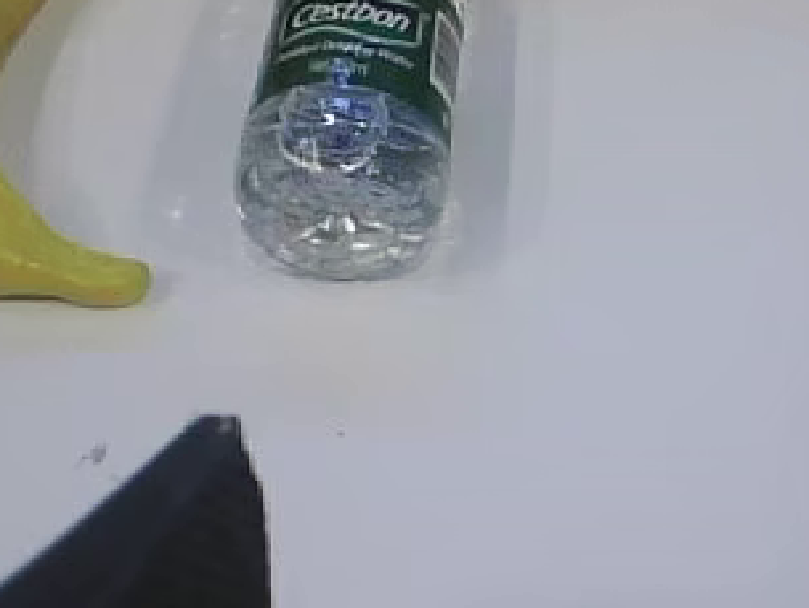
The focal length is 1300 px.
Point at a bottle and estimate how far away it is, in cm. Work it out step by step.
Pixel: (359, 70)
Edges: (266, 38), (461, 59)
Span in pixels = √((461 − 266)² + (59 − 38)²) = 196 px
True span ≈ 5.9 cm
Distance = focal length × true span ÷ span in pixels = 1300 × 5.9 ÷ 196 = 39.1 cm
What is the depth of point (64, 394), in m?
0.37
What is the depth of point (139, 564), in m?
0.09
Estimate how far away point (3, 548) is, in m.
0.34
